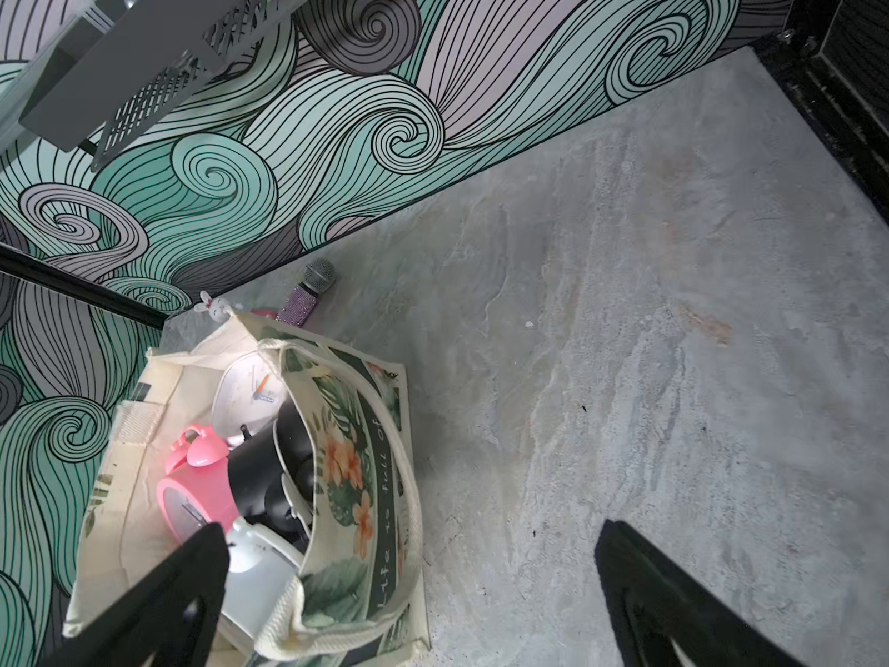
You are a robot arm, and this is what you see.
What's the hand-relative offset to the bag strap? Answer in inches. 2.6 inches left, 5.7 inches down and 1.9 inches forward
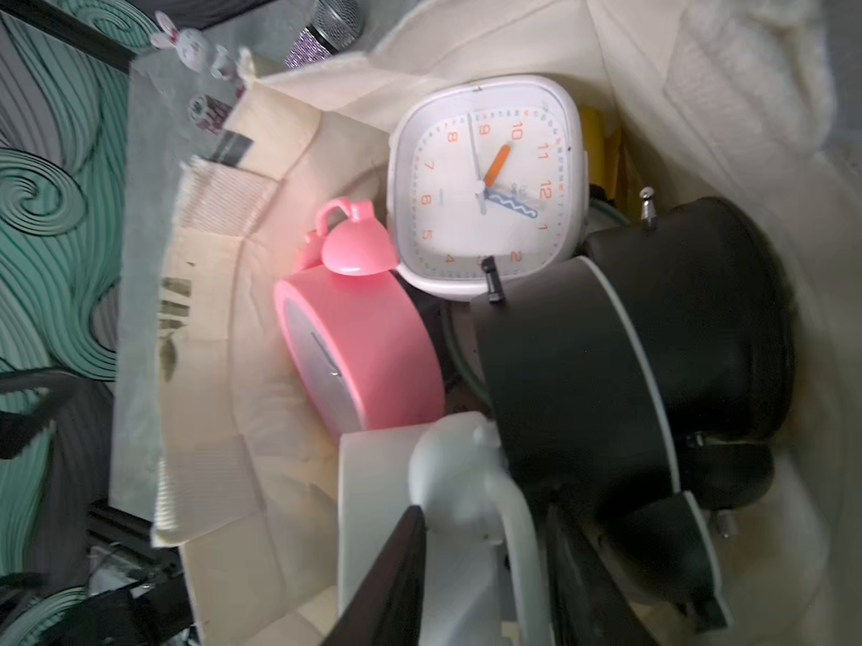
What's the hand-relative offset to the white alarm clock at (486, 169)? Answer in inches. 0.1 inches right, 2.8 inches up and 4.4 inches forward
